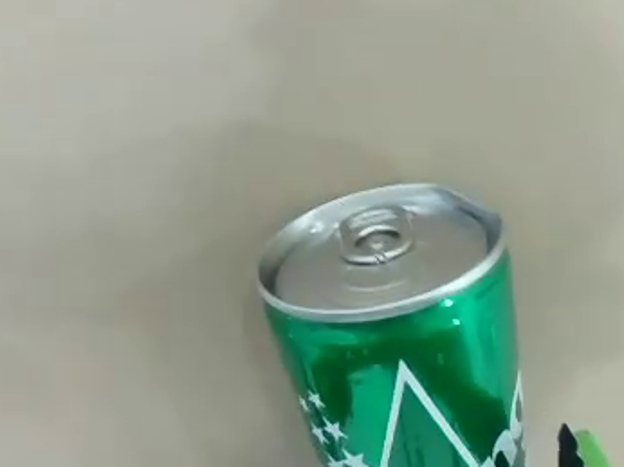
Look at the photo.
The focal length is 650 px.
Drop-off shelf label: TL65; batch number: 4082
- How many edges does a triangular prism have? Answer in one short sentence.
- A triangular prism has nine edges.
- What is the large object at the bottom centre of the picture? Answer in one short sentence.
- It is a green drink can with a silver top.
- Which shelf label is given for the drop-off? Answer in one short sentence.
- The drop-off shelf label is TL65.
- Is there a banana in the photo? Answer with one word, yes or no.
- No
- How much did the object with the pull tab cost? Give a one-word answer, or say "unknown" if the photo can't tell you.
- Unknown
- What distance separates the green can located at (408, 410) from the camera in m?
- Estimated at 0.123 meters.
